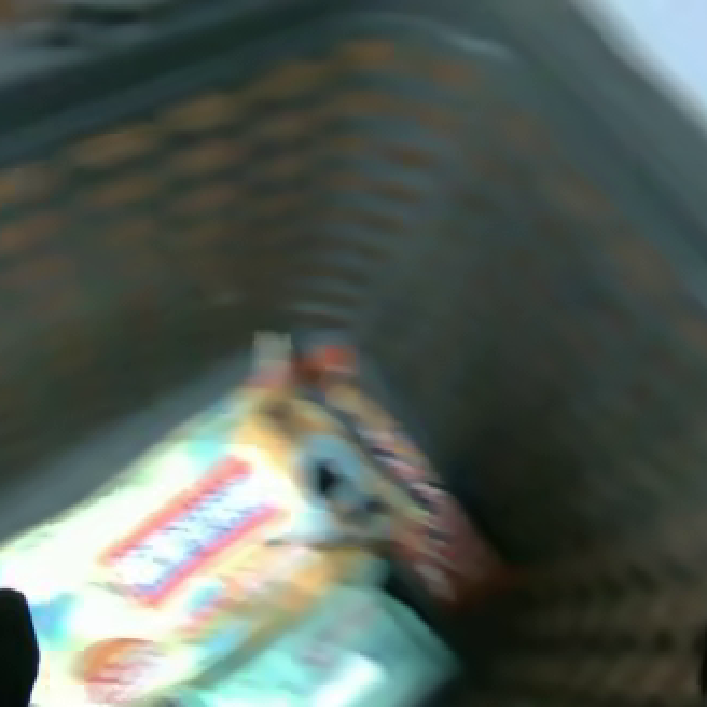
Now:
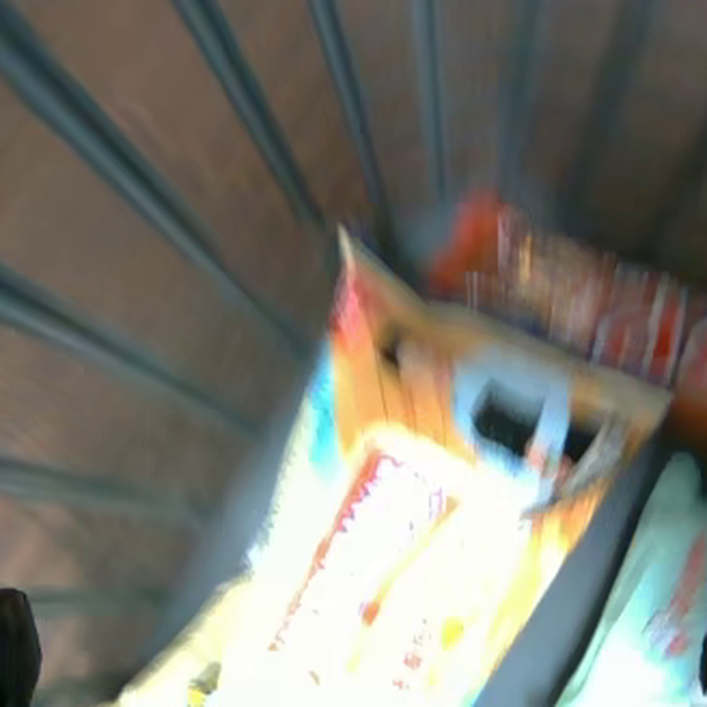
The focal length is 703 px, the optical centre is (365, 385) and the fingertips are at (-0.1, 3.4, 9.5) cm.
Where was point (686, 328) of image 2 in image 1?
[424, 486]
